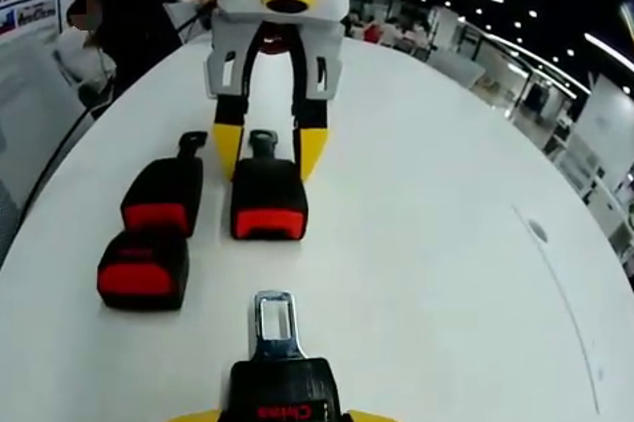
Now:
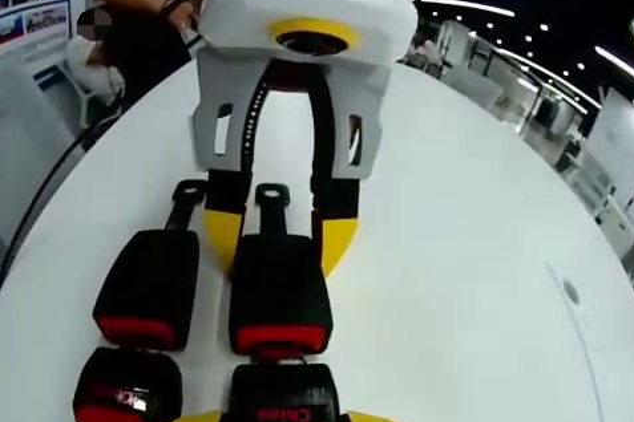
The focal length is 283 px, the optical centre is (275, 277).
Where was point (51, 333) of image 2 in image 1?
[73, 244]
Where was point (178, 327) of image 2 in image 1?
[190, 213]
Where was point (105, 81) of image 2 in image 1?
[97, 69]
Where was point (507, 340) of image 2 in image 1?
[471, 252]
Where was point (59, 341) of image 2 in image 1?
[80, 248]
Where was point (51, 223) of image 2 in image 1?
[69, 170]
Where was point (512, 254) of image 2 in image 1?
[476, 193]
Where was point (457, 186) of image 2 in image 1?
[425, 141]
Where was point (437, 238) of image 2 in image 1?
[402, 173]
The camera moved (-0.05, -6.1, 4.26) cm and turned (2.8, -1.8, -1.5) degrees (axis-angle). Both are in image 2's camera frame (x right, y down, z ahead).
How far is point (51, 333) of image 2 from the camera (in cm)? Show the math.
In image 1: (73, 244)
Lens distortion: too large to triangulate
Depth by eye ≈ 14.7 cm
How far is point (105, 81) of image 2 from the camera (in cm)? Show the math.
In image 1: (97, 69)
Lens distortion: too large to triangulate
Depth by eye ≈ 98.9 cm
